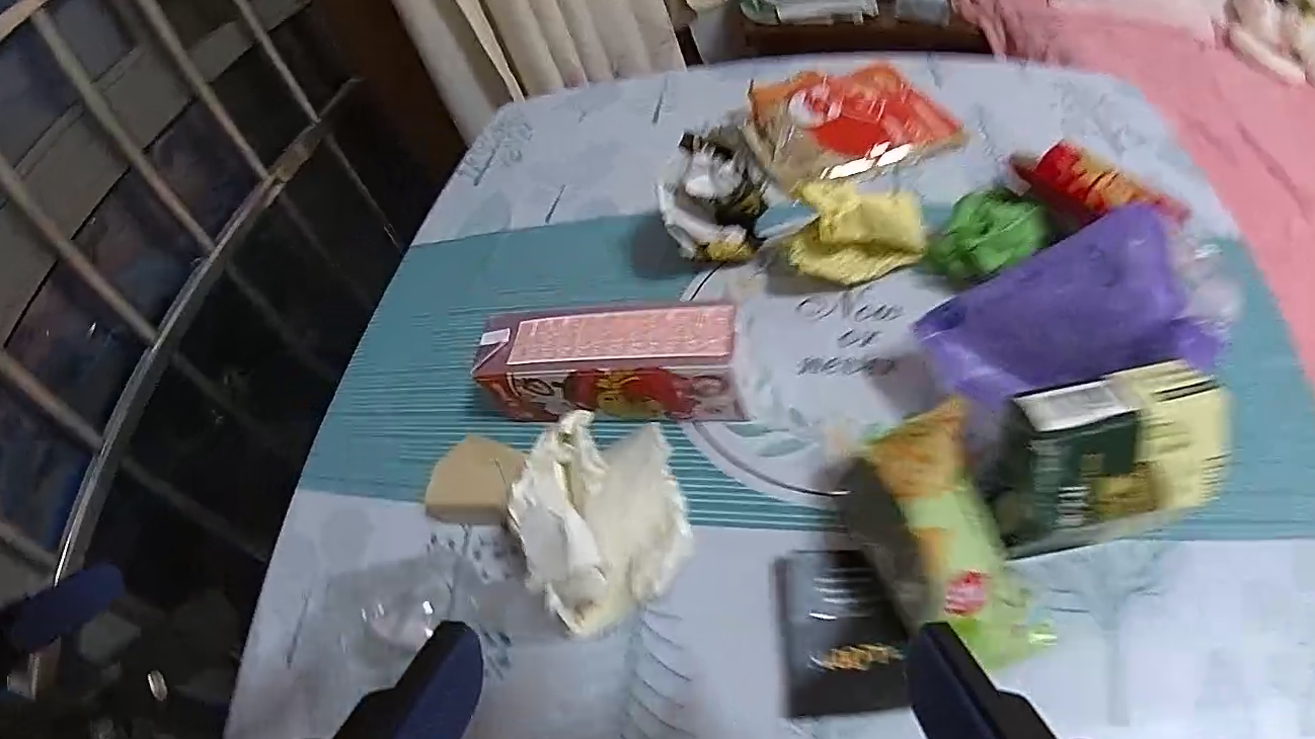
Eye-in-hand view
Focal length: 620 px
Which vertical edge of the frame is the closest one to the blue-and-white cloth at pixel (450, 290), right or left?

left

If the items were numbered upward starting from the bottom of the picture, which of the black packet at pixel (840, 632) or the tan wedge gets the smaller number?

the black packet

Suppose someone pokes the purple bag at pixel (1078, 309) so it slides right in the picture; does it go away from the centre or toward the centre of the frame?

away from the centre

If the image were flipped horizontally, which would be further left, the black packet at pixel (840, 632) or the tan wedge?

the black packet

